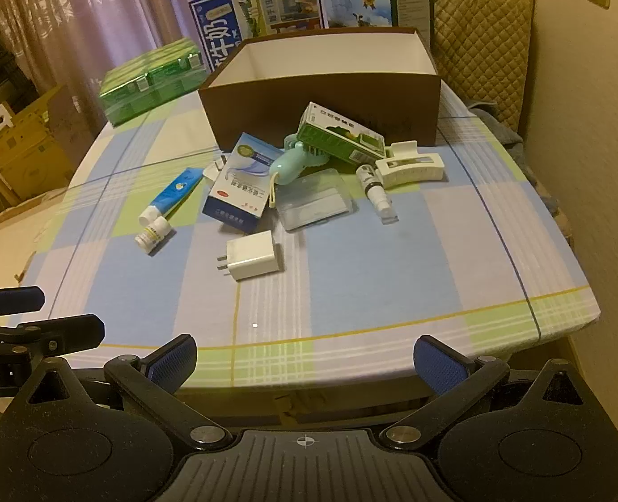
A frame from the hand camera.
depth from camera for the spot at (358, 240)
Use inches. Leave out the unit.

14

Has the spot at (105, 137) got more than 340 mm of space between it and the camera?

Yep.

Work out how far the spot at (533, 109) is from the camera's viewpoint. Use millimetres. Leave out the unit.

861

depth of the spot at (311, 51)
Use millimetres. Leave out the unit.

579

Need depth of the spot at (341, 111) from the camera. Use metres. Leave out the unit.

0.43

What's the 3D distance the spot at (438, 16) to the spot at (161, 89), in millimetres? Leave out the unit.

721

